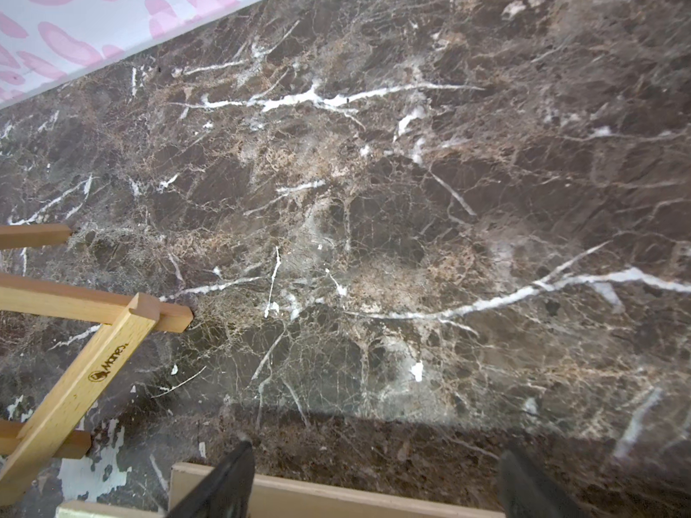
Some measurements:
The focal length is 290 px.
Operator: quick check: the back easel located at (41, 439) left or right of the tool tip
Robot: left
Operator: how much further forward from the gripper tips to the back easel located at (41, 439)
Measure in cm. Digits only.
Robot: 7.4
